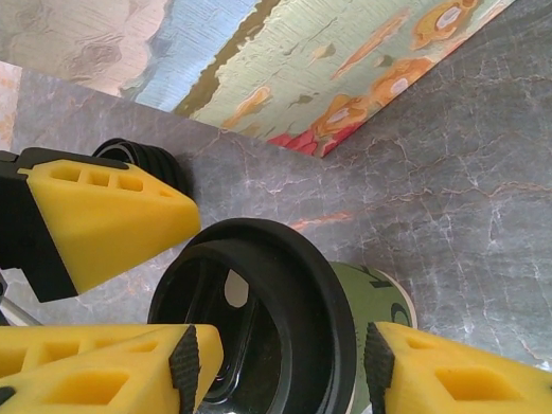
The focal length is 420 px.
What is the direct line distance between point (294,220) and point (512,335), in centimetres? Roughly 14.2 cm
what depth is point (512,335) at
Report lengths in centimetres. Roughly 20.1 cm
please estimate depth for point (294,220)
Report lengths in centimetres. Roughly 28.5 cm
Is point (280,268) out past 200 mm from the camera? No
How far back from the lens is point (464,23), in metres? Roughly 0.205 m
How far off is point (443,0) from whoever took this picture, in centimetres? Roughly 18.1 cm
